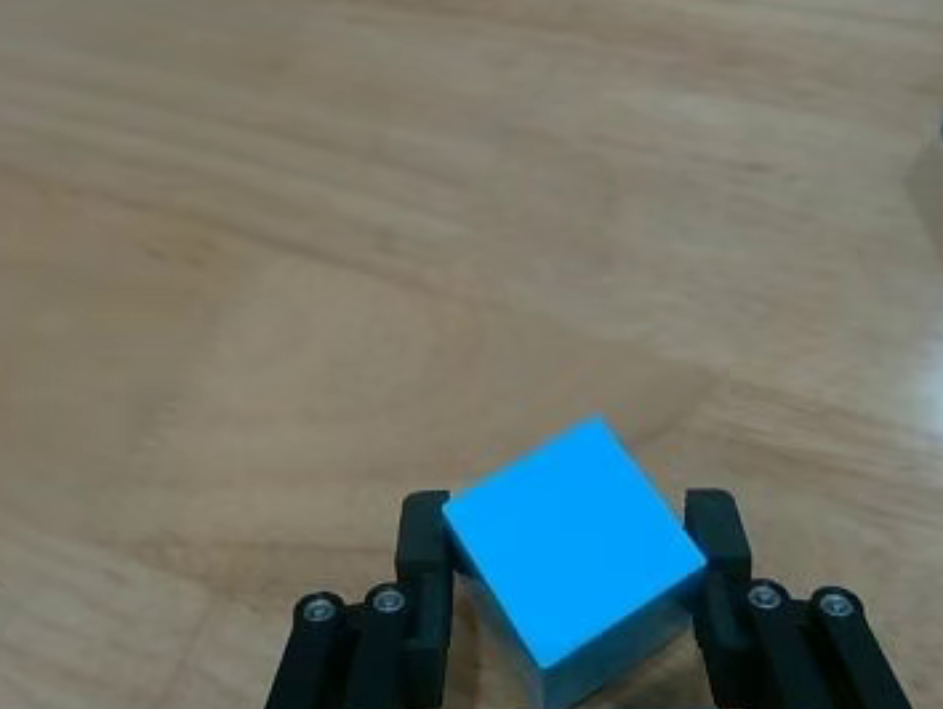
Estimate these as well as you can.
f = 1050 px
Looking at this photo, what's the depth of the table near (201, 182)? 262mm
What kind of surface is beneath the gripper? A light brown wooden surface
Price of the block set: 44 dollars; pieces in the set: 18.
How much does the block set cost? The block set costs 44 dollars.
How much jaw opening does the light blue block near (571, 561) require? 30mm
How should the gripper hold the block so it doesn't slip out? Turn the gripper so its fingers press flat against two opposite sides rather than the corners.
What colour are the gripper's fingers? Black
